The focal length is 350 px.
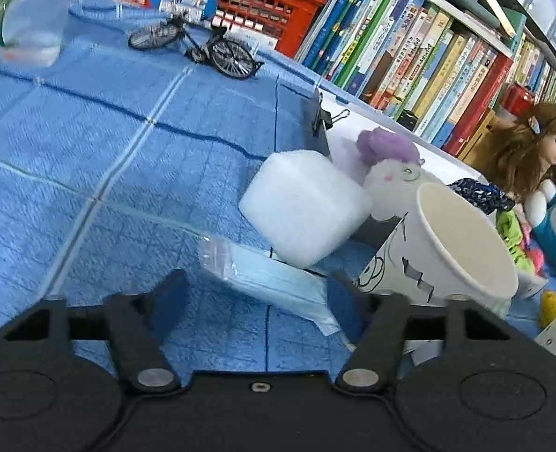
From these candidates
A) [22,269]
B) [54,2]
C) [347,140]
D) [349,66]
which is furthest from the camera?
[349,66]

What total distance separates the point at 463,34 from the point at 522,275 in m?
0.43

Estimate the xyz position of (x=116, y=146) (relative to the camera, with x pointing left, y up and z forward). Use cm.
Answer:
(11.0, 5.3, 21.7)

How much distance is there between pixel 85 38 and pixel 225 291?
13.16 inches

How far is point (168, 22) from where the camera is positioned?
36.7cm

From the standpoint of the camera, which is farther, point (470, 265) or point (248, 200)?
point (248, 200)

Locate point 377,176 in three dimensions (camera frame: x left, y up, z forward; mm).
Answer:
(-85, 41, 288)

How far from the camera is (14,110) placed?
0.19 metres

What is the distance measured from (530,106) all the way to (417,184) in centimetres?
44.9

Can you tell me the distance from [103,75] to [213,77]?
0.437 ft

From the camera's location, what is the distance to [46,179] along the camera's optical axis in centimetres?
16.8

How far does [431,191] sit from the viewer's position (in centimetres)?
16.7

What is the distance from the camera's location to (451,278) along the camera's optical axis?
132 mm

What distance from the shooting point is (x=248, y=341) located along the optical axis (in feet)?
0.54

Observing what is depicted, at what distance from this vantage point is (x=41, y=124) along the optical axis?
0.638 feet

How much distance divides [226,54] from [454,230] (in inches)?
14.16

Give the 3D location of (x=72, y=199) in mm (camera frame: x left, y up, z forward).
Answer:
(113, 13, 169)

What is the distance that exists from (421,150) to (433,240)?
35.5cm

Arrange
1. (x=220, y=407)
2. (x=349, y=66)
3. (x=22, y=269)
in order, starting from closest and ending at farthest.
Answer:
(x=220, y=407), (x=22, y=269), (x=349, y=66)

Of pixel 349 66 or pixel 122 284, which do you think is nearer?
pixel 122 284

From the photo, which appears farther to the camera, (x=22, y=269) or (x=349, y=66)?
(x=349, y=66)

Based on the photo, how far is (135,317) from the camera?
0.279ft

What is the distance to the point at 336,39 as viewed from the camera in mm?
463
